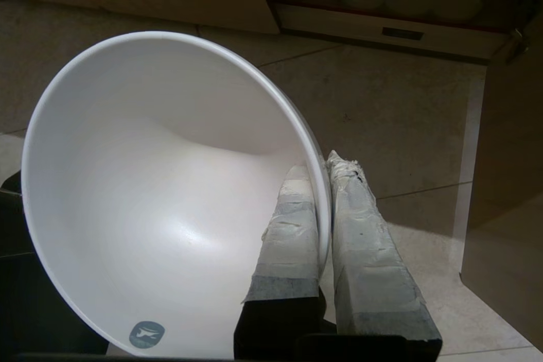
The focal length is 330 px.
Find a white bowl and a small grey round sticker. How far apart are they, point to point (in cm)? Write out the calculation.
White bowl: pixel (168, 138), depth ≈ 15.4 cm
Small grey round sticker: pixel (147, 331), depth ≈ 13.3 cm
Offset in the image plane ≈ 8.1 cm
Depth offset = 15.4 − 13.3 = 2.1 cm
Distance = √(offset in the image plane² + depth offset²) = √(8.1² + 2.1²) = 8.4 cm
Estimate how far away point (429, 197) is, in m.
0.68
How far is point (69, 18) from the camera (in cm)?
80.6
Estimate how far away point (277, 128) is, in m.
0.14
